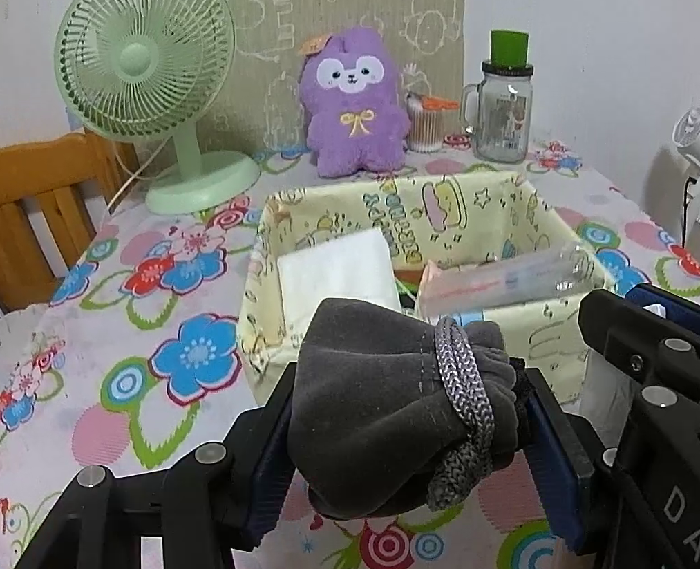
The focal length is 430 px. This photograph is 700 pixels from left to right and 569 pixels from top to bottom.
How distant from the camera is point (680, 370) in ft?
0.210

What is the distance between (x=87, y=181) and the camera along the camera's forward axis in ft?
2.133

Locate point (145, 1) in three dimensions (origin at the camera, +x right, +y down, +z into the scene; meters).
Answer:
(-0.223, -0.281, 0.329)

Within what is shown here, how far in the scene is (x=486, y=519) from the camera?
0.199m

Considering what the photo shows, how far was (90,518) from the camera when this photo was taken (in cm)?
5.8

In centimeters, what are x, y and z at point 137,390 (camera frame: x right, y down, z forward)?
(-16.9, 8.3, 29.8)

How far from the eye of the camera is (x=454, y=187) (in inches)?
11.99

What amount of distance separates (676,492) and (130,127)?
1.717 ft

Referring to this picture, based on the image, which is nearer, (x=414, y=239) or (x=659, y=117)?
(x=414, y=239)

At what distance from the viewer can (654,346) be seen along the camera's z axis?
0.270 feet

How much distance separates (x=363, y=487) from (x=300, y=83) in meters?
0.573

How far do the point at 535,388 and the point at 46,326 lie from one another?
0.457 meters

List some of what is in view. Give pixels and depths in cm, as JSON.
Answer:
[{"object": "yellow cartoon-print fabric box", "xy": [544, 339], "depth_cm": 19.8}, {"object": "dark grey drawstring pouch", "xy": [385, 414], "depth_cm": 8.8}]

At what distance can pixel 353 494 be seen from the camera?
3.24 inches

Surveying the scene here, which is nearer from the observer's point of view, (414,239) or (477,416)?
(477,416)

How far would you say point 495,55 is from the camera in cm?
47.7

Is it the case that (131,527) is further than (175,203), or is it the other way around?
(175,203)

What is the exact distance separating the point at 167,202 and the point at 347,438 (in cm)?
52.0
